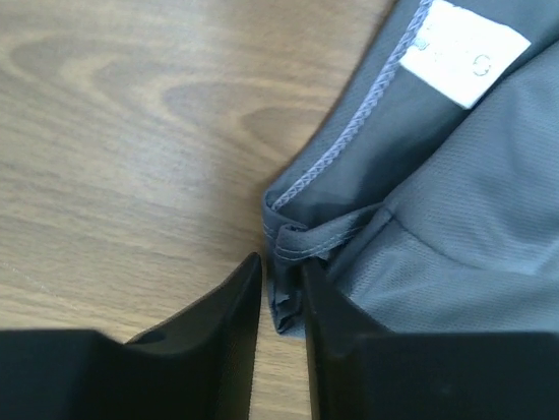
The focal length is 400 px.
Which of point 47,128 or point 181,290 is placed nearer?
point 47,128

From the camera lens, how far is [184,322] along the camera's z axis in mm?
84

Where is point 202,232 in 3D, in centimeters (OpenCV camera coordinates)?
(-2.8, 0.8, 14.9)

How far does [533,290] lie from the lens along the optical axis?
0.157 m

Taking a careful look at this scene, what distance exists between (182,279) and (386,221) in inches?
3.22

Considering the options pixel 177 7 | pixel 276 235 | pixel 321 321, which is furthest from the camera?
pixel 276 235

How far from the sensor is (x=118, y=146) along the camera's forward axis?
0.443 feet

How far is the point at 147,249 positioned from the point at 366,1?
0.114m

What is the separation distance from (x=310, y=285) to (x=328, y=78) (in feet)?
0.215

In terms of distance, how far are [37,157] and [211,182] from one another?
0.058 m

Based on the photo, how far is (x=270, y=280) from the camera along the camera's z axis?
6.06 inches

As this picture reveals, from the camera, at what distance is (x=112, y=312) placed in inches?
6.47

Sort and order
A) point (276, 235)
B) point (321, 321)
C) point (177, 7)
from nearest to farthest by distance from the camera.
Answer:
1. point (321, 321)
2. point (177, 7)
3. point (276, 235)

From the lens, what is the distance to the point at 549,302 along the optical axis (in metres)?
0.158

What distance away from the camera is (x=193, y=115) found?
0.131 m

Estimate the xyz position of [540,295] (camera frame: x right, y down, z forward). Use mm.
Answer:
(107, 35, 158)

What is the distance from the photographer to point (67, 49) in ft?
0.399

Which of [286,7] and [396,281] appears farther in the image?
[396,281]

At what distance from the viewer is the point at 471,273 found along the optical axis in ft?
0.493

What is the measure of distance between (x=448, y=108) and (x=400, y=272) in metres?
0.060

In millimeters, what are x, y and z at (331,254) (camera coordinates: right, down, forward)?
(20, 17, 149)
